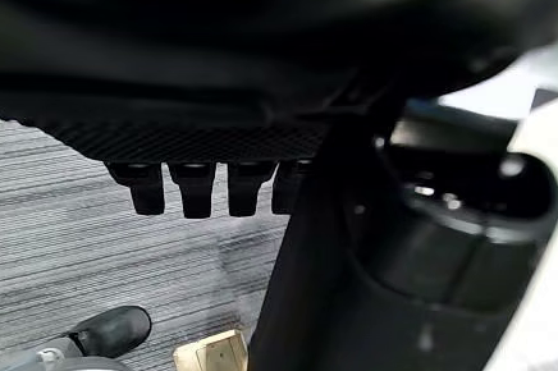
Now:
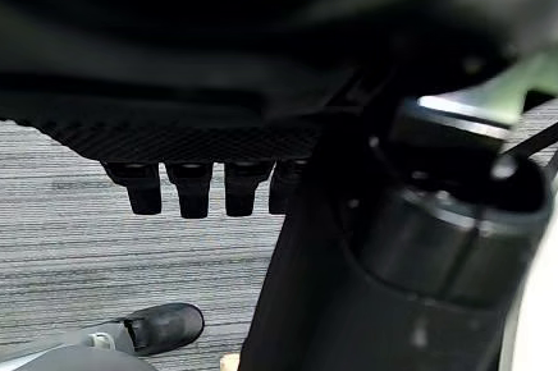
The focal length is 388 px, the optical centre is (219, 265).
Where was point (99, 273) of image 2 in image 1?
[33, 291]
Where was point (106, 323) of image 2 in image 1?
[51, 339]
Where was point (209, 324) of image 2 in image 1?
[156, 321]
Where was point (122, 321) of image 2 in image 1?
[67, 335]
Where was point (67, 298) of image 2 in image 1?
[3, 323]
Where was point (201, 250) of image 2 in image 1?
[136, 250]
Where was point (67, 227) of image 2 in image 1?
out of view
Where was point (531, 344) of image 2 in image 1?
hidden
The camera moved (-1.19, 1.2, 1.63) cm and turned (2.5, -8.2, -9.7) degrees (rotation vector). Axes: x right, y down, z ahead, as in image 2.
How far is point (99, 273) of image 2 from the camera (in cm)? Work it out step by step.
In image 1: (33, 291)
Lens distortion: small
Corrected for the turn = (33, 291) rotated by (-2.5, 8.2, 9.7) degrees = (94, 281)
Parallax in y = 281 - 273 = 8 px, too small to triangulate
Estimated depth: about 59.6 cm
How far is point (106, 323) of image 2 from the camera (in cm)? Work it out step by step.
In image 1: (51, 339)
Lens distortion: small
Corrected for the turn = (51, 339) rotated by (-2.5, 8.2, 9.7) degrees = (101, 329)
Parallax in y = 329 - 323 = 6 px, too small to triangulate
Estimated depth: about 57.1 cm
